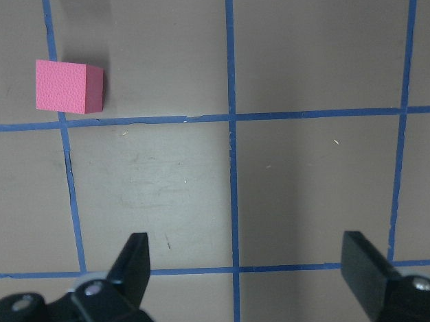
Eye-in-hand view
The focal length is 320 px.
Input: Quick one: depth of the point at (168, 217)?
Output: 19.2 in
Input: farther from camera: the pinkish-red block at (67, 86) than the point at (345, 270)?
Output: Yes
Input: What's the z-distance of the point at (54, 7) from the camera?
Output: 16.7 in
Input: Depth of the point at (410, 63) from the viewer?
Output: 16.9 in
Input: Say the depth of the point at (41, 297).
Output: 3.8 in
